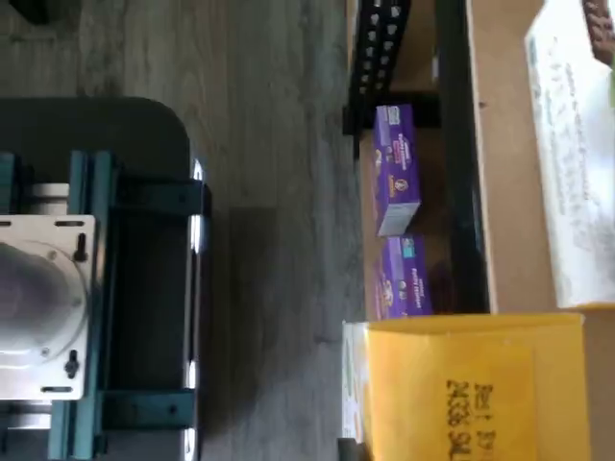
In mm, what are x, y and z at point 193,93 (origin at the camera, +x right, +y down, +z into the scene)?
(-237, -286, 1128)

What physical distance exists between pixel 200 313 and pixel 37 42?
72.9 centimetres

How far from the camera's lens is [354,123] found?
103.3 cm

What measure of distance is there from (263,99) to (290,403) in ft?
1.876

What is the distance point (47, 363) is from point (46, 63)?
76.6 centimetres

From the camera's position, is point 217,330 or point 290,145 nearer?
point 217,330

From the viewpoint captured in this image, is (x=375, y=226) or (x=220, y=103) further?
(x=220, y=103)

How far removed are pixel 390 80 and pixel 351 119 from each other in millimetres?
160

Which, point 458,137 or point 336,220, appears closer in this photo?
point 458,137

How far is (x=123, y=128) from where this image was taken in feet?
2.385

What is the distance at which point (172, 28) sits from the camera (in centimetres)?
116.0

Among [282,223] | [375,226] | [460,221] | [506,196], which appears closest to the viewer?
[506,196]

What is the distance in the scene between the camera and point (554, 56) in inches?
10.62

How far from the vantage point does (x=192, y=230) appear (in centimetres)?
70.7

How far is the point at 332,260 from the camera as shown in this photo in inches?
41.39

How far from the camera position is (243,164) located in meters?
1.094

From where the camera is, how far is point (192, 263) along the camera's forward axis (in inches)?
28.10

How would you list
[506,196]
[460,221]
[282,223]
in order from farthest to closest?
[282,223], [460,221], [506,196]

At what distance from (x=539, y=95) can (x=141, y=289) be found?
524mm

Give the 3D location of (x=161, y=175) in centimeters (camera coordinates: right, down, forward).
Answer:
(-18.0, -7.7, 67.9)

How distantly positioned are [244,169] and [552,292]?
2.833 ft

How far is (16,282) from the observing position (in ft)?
1.659

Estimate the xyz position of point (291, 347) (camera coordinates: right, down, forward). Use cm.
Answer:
(-4.2, 18.6, 101.4)
